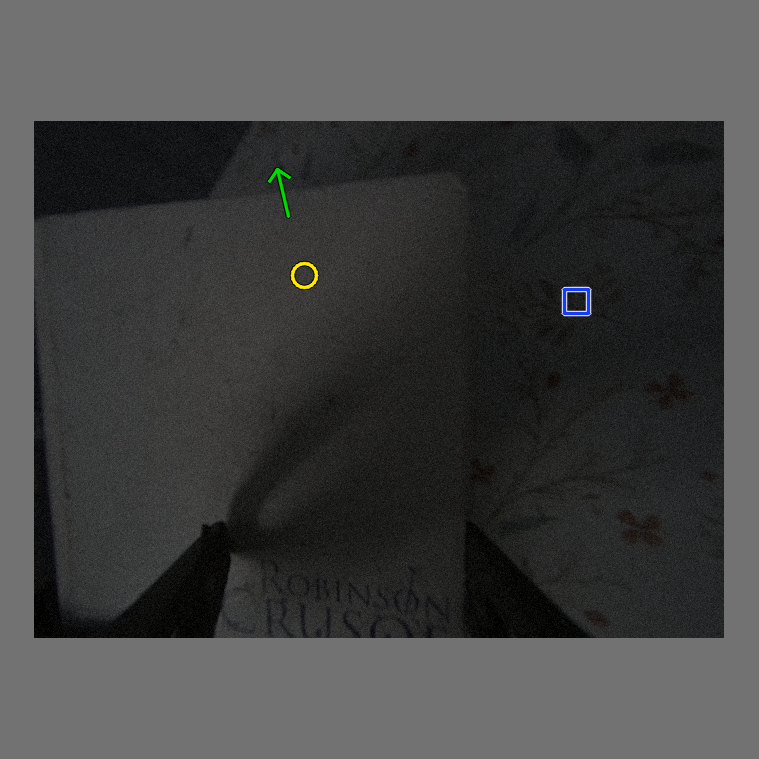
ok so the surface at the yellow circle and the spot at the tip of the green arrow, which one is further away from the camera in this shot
The spot at the tip of the green arrow

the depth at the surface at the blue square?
153 mm

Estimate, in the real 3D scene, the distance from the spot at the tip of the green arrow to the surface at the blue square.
286 mm

